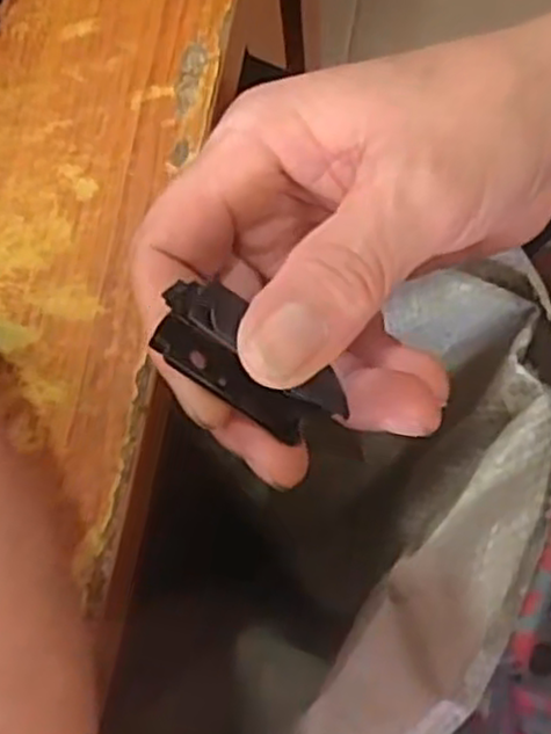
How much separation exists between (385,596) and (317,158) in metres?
0.171

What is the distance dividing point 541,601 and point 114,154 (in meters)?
0.224

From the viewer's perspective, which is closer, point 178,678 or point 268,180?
point 268,180

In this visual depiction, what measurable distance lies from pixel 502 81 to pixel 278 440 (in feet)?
0.337

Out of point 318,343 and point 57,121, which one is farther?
point 57,121

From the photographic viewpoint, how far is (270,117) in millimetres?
202

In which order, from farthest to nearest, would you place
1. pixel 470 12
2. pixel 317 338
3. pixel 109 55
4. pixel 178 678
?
1. pixel 470 12
2. pixel 178 678
3. pixel 109 55
4. pixel 317 338

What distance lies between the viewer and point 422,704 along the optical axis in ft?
0.986

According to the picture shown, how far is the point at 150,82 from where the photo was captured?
10.49 inches

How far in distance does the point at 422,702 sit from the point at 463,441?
11.3 cm

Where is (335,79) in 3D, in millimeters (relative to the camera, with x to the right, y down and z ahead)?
(15, -71, 202)

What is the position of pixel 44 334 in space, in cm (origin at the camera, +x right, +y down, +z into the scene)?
(-6.8, -1.0, 25.2)

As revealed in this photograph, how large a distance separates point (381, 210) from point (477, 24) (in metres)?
0.894

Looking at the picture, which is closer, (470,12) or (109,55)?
(109,55)

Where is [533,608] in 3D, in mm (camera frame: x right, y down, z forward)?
(97, 90, 322)

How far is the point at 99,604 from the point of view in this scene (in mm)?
235

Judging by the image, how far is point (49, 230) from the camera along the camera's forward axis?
0.847 ft

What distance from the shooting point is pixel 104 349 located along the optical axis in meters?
0.249

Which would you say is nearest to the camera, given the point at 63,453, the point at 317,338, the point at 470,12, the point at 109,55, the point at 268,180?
the point at 317,338

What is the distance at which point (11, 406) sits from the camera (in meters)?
0.247

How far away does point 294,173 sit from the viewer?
0.666 ft

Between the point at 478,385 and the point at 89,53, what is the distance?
0.207 metres

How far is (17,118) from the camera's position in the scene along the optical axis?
26.7 cm
